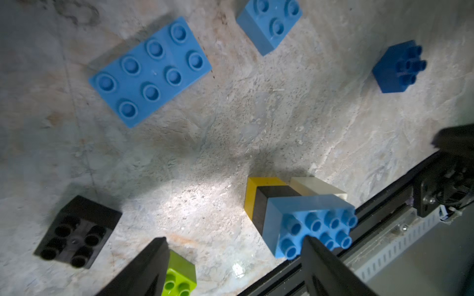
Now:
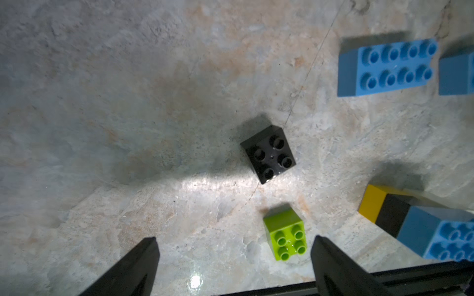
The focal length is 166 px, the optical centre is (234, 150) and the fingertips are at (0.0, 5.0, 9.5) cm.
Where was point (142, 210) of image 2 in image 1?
out of view
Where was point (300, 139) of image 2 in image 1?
[125, 188]
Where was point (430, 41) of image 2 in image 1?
[174, 23]
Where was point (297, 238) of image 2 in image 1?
[181, 291]
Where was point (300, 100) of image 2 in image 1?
[92, 154]
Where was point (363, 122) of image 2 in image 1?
[189, 131]
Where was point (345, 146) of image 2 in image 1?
[186, 164]
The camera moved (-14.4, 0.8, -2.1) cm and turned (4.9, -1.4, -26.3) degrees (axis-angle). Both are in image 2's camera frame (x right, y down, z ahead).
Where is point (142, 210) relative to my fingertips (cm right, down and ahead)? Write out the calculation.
Match in image 1: out of view, so can't triangulate
Depth by eye ≈ 14.0 cm
Right of the camera ≈ -7.7 cm
Down from the camera ≈ 4.7 cm
From the fingertips = (right, down, depth) − fingertips = (-7.7, 4.7, 14.0) − (0.0, 5.0, 9.5) = (-7.7, -0.3, 4.5) cm
Would closing now pinch that exact spot? no
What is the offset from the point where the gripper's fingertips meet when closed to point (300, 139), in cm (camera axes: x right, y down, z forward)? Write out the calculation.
Match in image 1: (125, 188)
Lens distortion: small
With the camera's turn undone = (125, 188) rotated by (-4.9, 1.4, 26.3) degrees = (121, 150)
Shift in x = 121 − 300 = -179 px
Pixels from centre = 121 − 234 = -113 px
Depth = (focal length × move right − pixels from centre × move ahead) / shift = (166 × (-14.4) − (-113) × (-2.1)) / (-179) = (-2390.4 − 237.3) / (-179) = -2627.7 / (-179) = 14.7 cm
Right of the camera = (x − centre x) × depth / focal length = (300 − 234) × 14.7 / 166 = 5.8 cm
Down from the camera = (y − centre y) × depth / focal length = (139 − 150) × 14.7 / 166 = -1.0 cm
From the fingertips = (right, down, depth) − fingertips = (5.8, -1.0, 14.7) − (0.0, 5.0, 9.5) = (5.8, -6.0, 5.2) cm
Would closing now pinch that exact spot? no
